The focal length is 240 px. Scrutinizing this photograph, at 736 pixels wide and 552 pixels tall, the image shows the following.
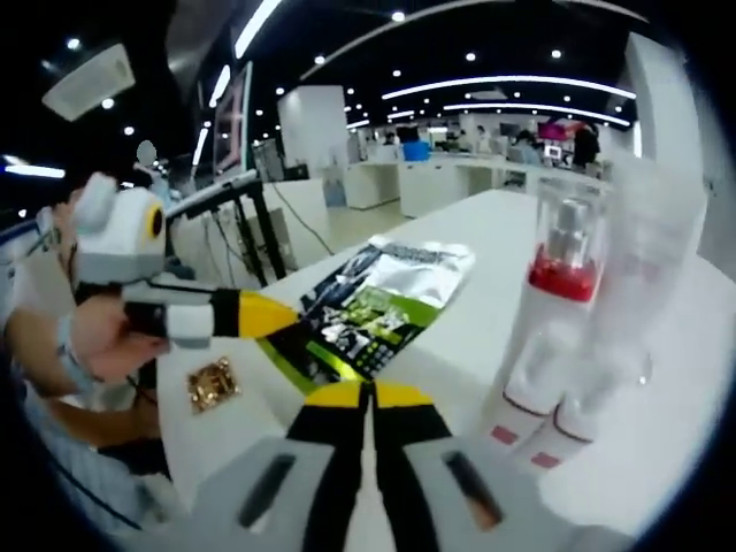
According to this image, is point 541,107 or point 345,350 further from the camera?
point 541,107

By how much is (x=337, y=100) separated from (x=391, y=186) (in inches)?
74.62

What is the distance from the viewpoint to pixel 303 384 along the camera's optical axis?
0.144m

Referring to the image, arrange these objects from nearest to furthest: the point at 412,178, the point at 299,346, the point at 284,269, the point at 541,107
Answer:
1. the point at 299,346
2. the point at 284,269
3. the point at 412,178
4. the point at 541,107

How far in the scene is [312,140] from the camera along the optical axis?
3408mm

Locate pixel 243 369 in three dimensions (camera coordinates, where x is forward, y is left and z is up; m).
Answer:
(0.226, 0.138, -0.104)

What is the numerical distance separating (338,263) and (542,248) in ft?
1.221

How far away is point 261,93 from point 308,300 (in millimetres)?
4803

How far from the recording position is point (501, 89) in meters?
3.046

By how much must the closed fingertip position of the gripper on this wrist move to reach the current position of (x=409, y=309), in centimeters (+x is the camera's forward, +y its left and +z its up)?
(2.4, -1.5, 3.3)

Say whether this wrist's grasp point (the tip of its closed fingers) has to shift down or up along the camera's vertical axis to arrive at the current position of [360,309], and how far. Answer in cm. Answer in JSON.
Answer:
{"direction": "up", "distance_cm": 3.1}

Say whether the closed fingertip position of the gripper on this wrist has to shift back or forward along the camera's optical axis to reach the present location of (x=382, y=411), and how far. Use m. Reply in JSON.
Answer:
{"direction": "back", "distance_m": 0.044}

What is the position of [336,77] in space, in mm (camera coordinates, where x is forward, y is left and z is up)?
(3221, 580, 3548)

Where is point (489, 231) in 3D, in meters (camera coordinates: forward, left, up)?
(0.518, -0.287, 0.104)

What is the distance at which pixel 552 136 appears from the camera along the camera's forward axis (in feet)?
8.415

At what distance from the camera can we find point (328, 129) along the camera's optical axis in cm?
347.1

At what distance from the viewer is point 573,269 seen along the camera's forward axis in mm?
80

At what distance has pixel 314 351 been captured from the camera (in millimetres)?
155

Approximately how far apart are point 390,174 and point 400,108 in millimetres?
2770

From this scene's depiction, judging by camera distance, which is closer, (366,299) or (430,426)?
(430,426)

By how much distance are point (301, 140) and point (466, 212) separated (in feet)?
11.873

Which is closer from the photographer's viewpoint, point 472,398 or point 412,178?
point 472,398

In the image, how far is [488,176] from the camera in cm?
252.1

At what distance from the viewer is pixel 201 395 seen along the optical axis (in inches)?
7.44

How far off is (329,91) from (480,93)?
9.789 feet

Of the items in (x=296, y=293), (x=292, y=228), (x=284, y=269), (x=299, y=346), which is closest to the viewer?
(x=299, y=346)

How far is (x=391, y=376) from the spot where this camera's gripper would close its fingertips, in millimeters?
90
